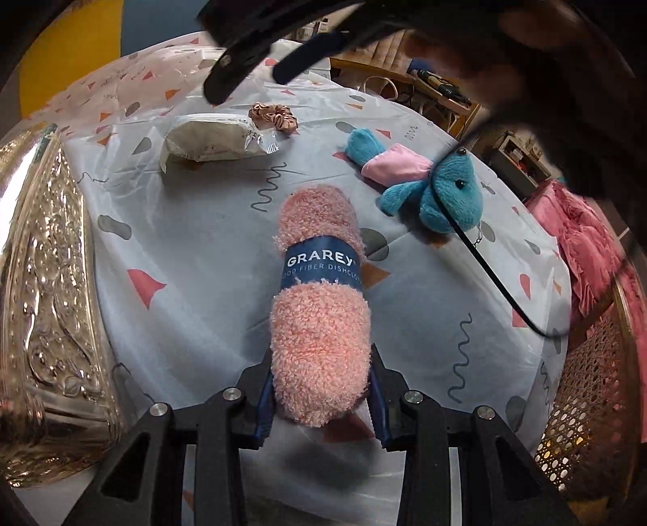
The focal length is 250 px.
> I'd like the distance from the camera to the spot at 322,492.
0.092 m.
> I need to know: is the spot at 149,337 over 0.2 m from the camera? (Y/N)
N.
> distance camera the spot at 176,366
0.108 m.
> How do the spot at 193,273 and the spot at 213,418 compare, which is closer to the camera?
The spot at 213,418.
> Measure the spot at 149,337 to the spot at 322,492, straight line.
0.123 m.
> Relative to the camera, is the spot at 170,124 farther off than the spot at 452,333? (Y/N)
Y.
